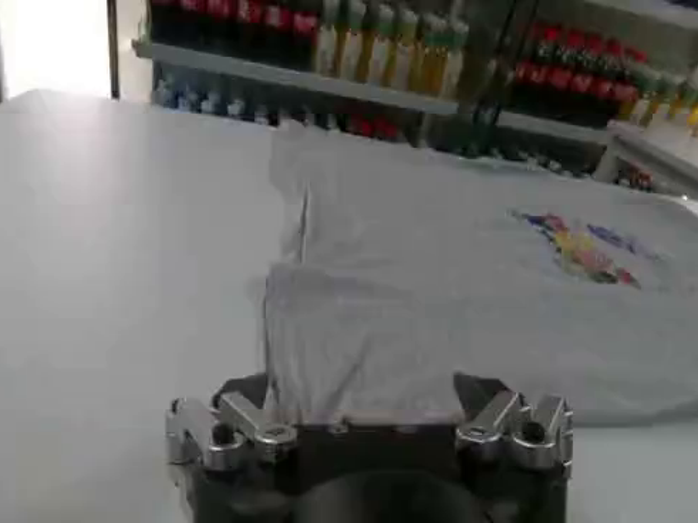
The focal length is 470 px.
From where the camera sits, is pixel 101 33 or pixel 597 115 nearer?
pixel 597 115

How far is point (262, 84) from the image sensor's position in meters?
1.464

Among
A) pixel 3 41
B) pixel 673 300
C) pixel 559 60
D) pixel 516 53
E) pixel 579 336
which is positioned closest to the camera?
pixel 579 336

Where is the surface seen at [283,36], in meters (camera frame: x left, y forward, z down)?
(0.173, 1.237, -0.595)

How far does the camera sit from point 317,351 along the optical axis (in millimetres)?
273

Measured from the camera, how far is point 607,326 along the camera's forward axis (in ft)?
1.210

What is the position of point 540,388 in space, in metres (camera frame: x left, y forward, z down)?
(-0.117, 0.288, 0.078)

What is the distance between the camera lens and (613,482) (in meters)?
0.244

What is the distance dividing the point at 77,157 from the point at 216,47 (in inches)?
36.67

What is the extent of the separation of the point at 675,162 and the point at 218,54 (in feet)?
3.675

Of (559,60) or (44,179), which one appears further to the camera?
(559,60)

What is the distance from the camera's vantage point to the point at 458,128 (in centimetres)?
139.7

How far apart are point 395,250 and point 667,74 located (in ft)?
4.903

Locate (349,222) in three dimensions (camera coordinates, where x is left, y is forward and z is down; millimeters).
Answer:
(0, 423, -35)

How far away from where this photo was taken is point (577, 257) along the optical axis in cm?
46.5

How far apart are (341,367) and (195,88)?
137.3 cm

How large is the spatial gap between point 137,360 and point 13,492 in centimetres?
7.8

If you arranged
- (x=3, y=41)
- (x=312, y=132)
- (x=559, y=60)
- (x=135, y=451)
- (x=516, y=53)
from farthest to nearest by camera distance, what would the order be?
(x=3, y=41) → (x=559, y=60) → (x=516, y=53) → (x=312, y=132) → (x=135, y=451)

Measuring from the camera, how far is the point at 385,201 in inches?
18.92

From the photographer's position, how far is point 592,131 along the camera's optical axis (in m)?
1.406

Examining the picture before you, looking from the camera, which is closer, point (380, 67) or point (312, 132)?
point (312, 132)

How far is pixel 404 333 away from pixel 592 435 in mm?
122

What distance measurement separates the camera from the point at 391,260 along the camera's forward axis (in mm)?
383
